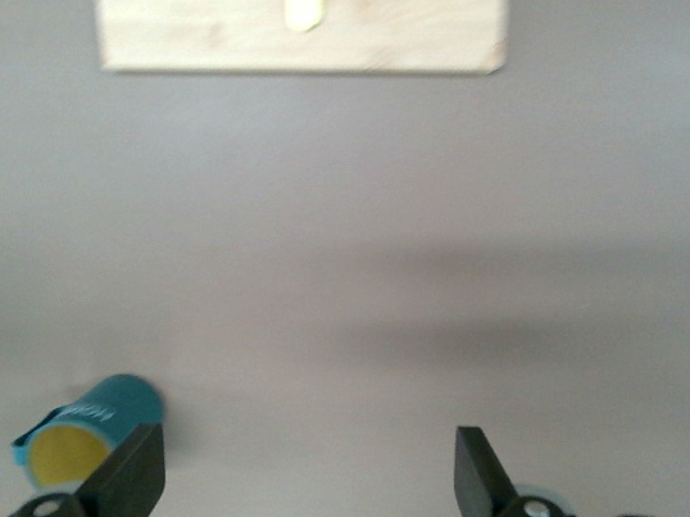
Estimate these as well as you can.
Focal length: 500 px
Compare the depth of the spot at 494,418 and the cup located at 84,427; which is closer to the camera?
The cup located at 84,427 is closest.

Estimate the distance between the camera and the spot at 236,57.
Looks like 41.7 cm.

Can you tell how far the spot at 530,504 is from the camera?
Looks like 10.5 cm.

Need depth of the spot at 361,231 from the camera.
It's 45.2 cm away.

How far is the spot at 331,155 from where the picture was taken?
Maybe 43.9 cm.

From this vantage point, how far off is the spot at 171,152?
About 44.6 cm.

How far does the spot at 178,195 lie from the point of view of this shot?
It's 45.4 cm away.

